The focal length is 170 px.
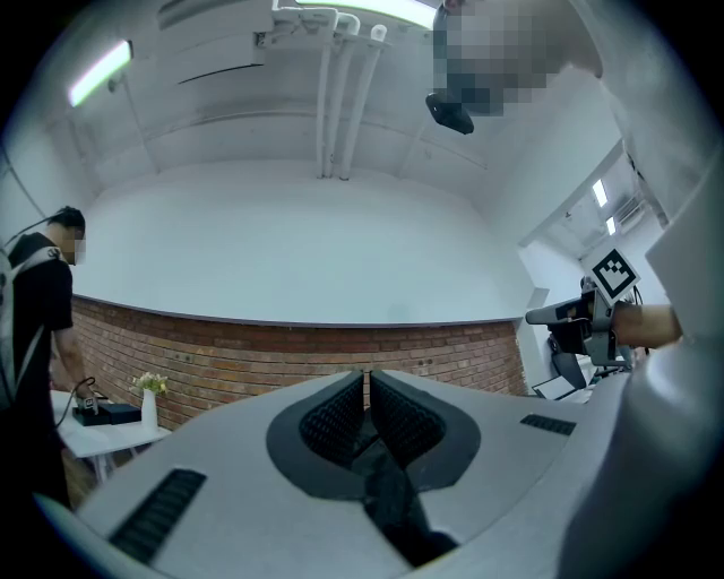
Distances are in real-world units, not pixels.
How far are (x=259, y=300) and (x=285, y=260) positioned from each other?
0.907ft

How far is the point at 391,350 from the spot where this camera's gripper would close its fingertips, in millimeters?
936

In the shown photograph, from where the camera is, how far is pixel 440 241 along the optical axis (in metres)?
1.367

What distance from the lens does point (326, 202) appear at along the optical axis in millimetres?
1253

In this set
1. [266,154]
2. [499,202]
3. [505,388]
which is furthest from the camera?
[499,202]

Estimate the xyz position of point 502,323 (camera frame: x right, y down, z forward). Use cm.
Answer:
(126.6, 32.7, 127.3)

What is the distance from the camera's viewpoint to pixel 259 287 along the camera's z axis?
84.0 cm

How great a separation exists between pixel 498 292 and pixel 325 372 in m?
1.523

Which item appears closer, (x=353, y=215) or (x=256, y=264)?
(x=256, y=264)

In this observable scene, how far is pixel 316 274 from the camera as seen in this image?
957 millimetres

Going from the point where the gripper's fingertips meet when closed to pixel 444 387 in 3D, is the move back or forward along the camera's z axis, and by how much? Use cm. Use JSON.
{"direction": "back", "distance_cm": 3.3}

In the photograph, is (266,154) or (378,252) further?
(266,154)

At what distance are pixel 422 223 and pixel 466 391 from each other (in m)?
1.567

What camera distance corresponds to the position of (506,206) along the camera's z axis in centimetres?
148.1

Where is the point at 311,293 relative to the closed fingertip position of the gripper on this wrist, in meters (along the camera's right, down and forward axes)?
(-0.283, -0.023, 0.790)

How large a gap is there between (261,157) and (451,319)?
2273 mm

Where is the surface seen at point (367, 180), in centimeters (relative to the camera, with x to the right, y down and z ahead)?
(4.5, -107.8, 154.2)

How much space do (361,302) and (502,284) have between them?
1.396 m

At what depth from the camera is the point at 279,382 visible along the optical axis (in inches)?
30.05

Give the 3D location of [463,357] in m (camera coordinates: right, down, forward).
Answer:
(0.703, 0.491, 1.045)

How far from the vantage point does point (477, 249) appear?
4.855 feet

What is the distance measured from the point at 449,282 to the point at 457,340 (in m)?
0.430

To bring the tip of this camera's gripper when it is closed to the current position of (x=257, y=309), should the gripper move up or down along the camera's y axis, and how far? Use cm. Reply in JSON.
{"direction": "down", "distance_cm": 5.6}

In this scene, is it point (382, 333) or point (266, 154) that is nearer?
point (382, 333)

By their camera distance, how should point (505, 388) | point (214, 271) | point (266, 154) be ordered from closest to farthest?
1. point (214, 271)
2. point (505, 388)
3. point (266, 154)

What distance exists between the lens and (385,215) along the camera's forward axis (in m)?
1.341

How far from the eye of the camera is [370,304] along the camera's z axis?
0.949 m
